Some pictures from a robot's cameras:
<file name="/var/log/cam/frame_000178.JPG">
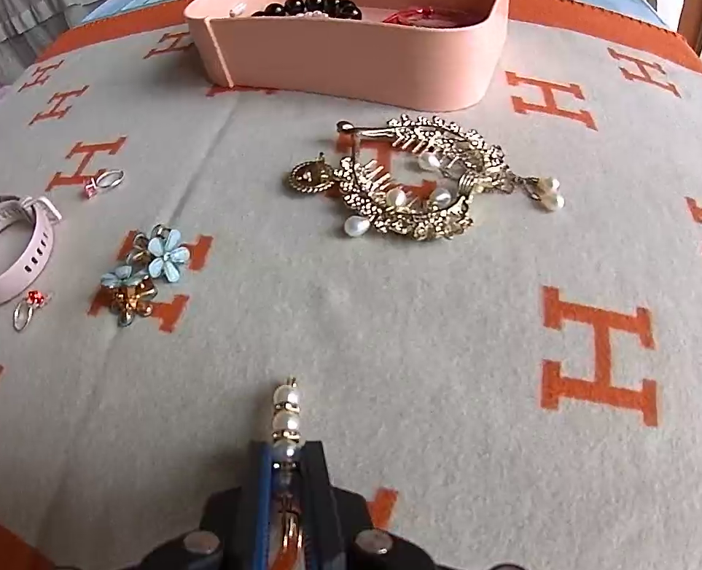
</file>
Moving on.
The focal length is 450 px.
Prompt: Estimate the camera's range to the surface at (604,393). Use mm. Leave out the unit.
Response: 125

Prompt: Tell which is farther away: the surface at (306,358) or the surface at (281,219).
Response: surface at (281,219)

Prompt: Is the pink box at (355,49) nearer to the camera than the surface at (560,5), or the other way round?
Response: pink box at (355,49)

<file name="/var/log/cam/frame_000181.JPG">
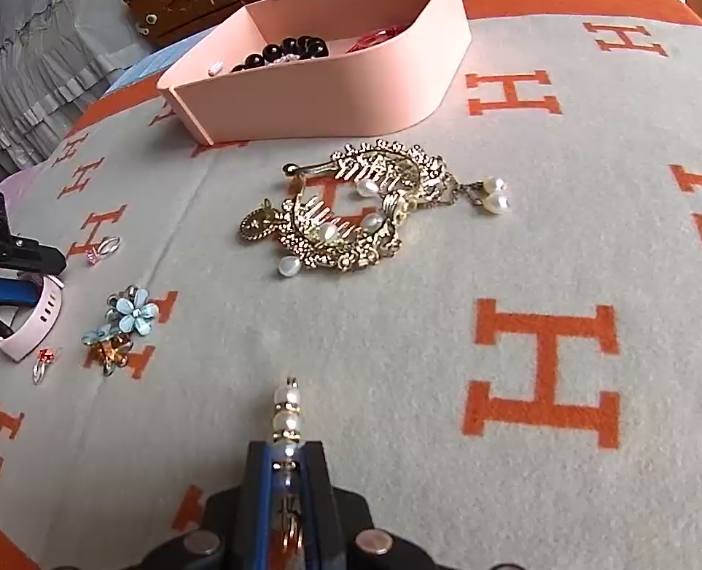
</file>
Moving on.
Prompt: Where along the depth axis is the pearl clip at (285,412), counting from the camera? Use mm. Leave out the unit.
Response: 124

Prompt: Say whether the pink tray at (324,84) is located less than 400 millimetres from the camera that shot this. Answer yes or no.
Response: yes

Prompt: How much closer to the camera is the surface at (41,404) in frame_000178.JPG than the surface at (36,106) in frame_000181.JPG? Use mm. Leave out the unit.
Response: 1124

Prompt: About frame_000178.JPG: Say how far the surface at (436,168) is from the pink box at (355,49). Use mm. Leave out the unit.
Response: 70

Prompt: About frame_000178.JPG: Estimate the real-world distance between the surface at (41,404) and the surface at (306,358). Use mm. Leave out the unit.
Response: 108

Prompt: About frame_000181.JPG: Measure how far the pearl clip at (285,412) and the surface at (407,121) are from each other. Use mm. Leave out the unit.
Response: 147

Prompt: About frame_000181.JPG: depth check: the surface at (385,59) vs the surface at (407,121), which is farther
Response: surface at (407,121)

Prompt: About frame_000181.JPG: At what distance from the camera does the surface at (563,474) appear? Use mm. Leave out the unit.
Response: 99

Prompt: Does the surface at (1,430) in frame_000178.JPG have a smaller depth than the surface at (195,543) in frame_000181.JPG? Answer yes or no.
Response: no

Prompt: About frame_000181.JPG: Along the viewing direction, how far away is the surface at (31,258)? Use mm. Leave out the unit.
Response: 204

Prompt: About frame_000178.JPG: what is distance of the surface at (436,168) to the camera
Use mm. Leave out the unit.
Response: 180

